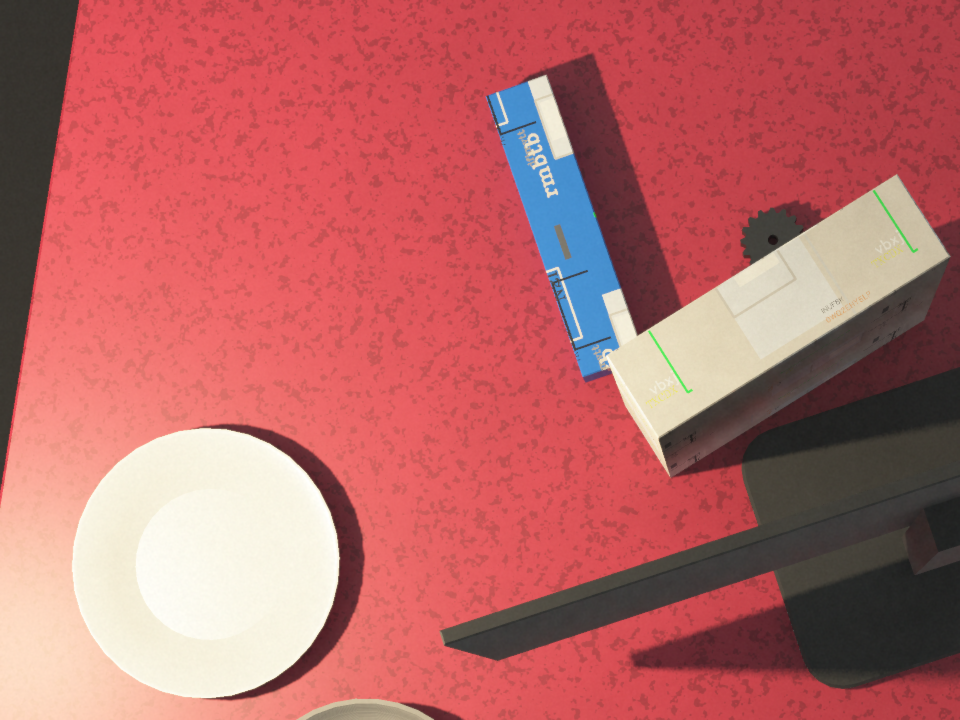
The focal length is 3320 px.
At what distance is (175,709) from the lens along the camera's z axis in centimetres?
211.4

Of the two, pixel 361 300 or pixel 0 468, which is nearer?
pixel 361 300

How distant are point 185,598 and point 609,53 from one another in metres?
0.443

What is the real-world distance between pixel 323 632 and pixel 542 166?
12.89 inches

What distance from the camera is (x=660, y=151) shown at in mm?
2128

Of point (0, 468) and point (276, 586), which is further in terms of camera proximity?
point (0, 468)

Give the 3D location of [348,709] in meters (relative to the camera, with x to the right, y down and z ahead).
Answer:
(-0.082, 0.219, 2.078)

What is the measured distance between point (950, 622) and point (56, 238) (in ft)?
2.048

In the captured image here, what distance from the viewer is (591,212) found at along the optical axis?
82.34 inches

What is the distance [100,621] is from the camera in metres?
2.104

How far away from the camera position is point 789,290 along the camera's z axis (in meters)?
1.826

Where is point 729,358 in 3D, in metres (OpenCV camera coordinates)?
(0.137, -0.001, 1.824)

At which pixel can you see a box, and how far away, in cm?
(563, 223), 209.2 cm

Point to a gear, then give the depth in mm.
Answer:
[767,231], 2101 mm

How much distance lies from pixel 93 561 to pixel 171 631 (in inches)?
2.63

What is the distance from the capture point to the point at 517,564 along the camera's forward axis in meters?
2.106

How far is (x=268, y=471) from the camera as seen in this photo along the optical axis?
6.922ft

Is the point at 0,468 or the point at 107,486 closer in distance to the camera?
the point at 107,486

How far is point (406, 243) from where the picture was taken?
7.004 ft
